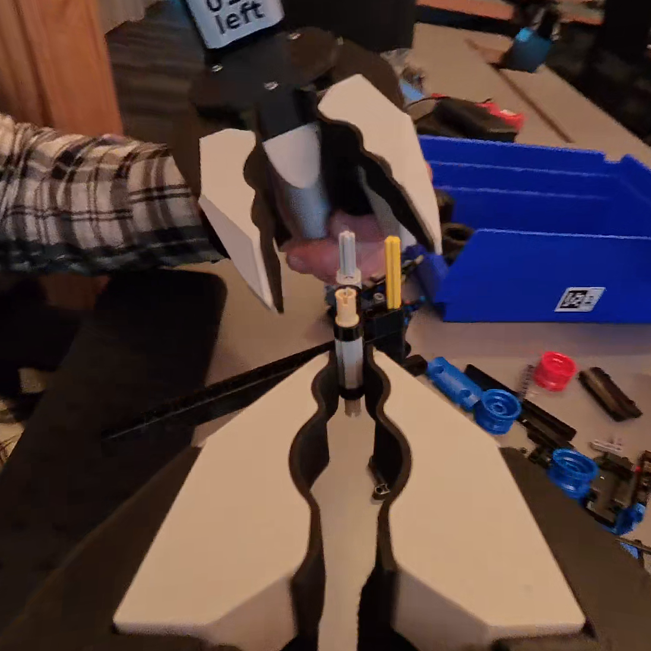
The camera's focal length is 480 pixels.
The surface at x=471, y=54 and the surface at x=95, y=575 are 1572 mm apart.
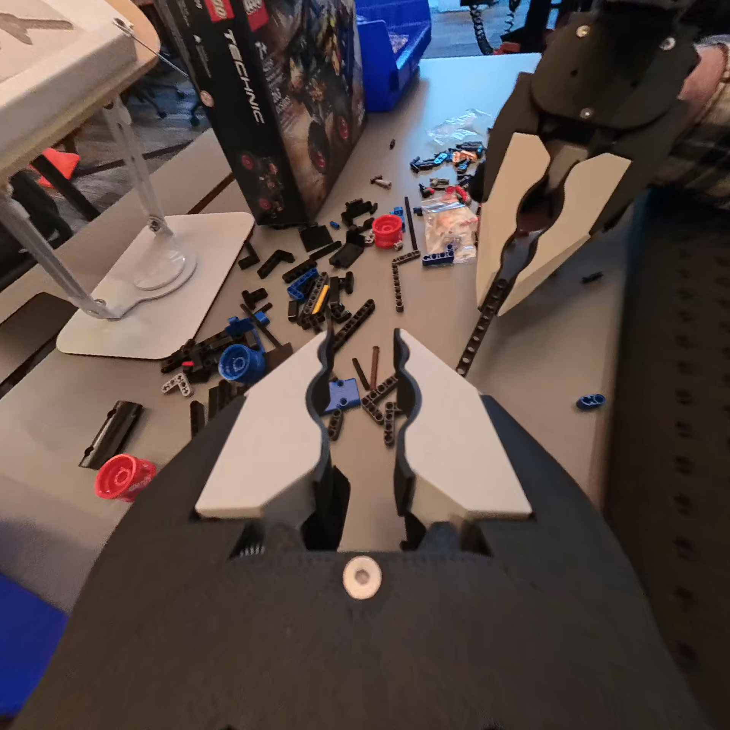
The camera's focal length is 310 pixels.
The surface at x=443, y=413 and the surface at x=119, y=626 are 77 mm apart.
